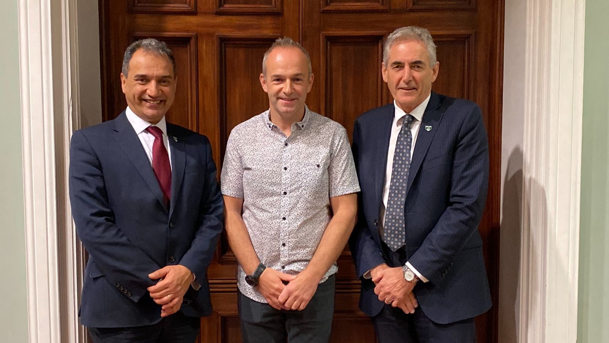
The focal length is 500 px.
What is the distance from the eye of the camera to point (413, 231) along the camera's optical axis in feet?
6.22

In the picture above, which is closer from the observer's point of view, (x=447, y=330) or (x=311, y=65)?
(x=447, y=330)

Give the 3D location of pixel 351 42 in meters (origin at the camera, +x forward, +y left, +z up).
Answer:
(2.45, -0.23, 0.63)

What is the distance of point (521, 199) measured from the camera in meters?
2.25

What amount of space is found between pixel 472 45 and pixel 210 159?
1.40 m

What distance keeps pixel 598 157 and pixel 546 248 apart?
451 mm

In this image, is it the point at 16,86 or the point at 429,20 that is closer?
the point at 16,86

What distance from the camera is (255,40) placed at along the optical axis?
2.42 meters

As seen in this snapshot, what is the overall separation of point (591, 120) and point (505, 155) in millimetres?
406

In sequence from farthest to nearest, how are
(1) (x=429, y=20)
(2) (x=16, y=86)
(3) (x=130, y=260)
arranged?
(1) (x=429, y=20) → (2) (x=16, y=86) → (3) (x=130, y=260)

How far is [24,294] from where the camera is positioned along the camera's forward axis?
6.88ft

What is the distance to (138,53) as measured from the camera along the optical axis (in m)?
1.81

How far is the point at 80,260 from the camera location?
210 centimetres

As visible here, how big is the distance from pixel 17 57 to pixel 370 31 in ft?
5.11

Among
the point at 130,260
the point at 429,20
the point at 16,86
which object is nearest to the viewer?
the point at 130,260

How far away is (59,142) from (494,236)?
205cm

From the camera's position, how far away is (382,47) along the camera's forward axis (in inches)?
96.3

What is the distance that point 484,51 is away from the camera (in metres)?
2.45

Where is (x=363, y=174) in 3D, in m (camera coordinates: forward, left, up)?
(1.99, -0.24, -0.01)

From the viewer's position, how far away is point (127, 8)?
239cm

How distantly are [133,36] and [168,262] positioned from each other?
119cm

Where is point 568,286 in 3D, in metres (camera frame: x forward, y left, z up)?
(2.10, -1.12, -0.48)

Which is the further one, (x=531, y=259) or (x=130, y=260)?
(x=531, y=259)
